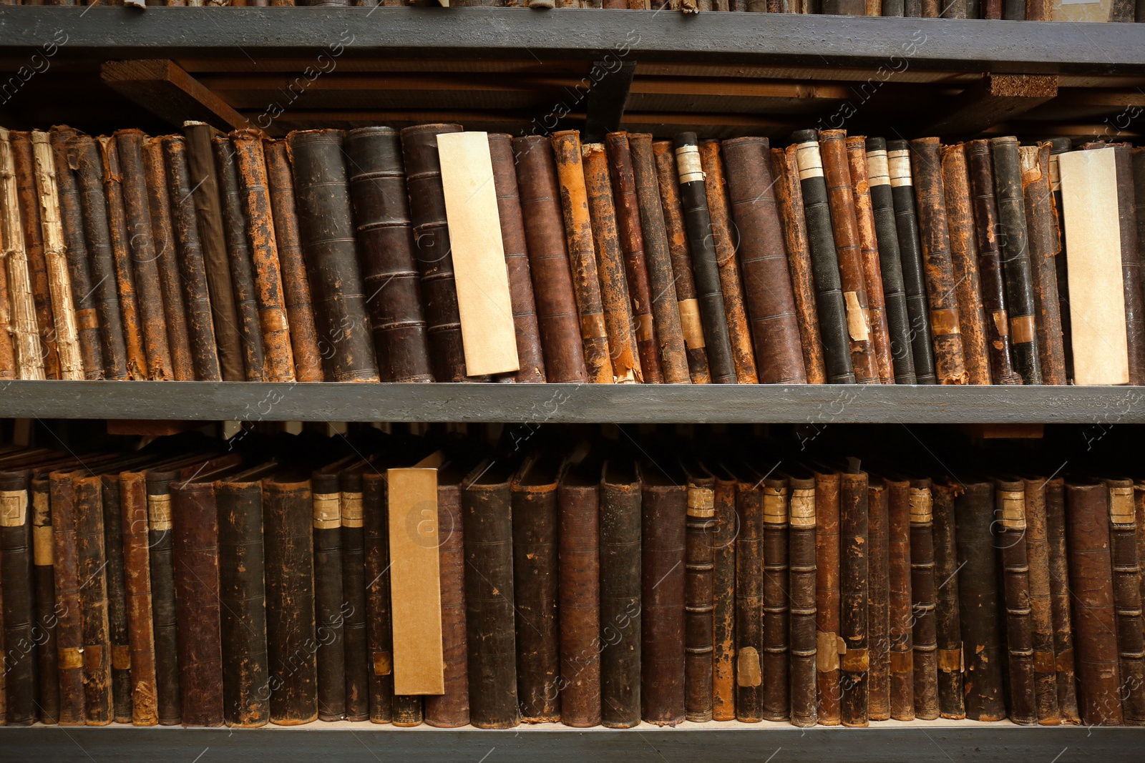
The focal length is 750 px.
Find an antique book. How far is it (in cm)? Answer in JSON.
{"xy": [215, 245], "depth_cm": 65.5}
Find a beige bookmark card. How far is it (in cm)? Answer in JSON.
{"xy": [476, 254], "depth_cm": 64.8}
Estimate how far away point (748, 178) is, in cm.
67.2
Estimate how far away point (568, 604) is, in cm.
67.6
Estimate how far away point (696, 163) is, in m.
0.68
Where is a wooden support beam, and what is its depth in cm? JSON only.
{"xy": [169, 93], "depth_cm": 69.5}
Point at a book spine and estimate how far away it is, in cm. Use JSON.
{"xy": [582, 257], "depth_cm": 66.3}
